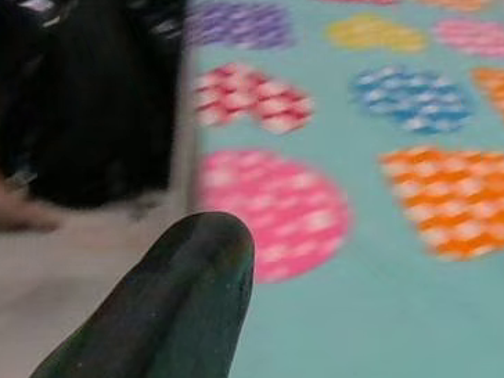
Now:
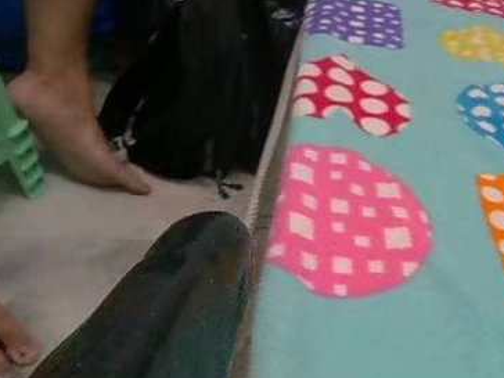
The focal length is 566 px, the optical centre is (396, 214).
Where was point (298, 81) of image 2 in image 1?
[195, 93]
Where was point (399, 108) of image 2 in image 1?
[298, 104]
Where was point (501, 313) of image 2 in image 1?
[419, 268]
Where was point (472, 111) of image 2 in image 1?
[366, 96]
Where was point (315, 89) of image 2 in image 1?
[214, 98]
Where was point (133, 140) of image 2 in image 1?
[34, 175]
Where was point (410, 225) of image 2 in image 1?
[328, 207]
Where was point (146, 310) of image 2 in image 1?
on the gripper
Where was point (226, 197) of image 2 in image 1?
[140, 218]
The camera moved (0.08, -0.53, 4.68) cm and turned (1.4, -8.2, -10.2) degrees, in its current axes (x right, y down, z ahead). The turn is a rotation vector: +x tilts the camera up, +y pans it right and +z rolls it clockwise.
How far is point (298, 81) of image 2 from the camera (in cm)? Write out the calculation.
Same point in image 1: (195, 93)
Lens distortion: small
Without the rotation = (195, 93) rotated by (-1.4, 8.2, 10.2) degrees = (305, 86)
Disparity in x = 305 - 298 = 7 px, too small to triangulate
Depth by eye ≈ 50.2 cm
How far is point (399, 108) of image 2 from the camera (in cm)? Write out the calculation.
Same point in image 1: (298, 104)
Lens distortion: small
Without the rotation = (298, 104) rotated by (-1.4, 8.2, 10.2) degrees = (399, 111)
Disparity in y = 111 - 108 = 3 px, too small to triangulate
Depth by eye ≈ 51.0 cm
